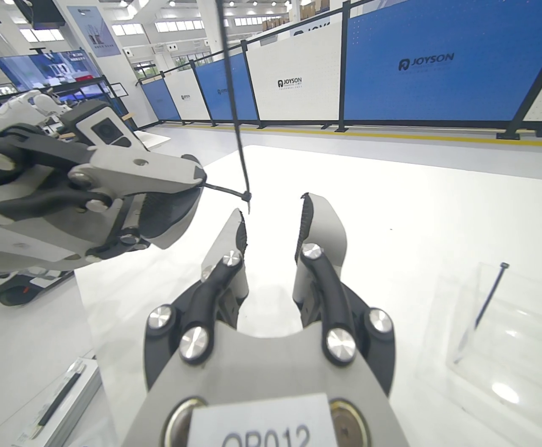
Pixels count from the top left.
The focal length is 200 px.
dist point [484, 51] to the flat white box at [63, 398]: 316.9 cm.
dist point [359, 67] to point [371, 60]: 12.1 cm.
dist point [212, 264] to point [469, 295]: 26.9 cm.
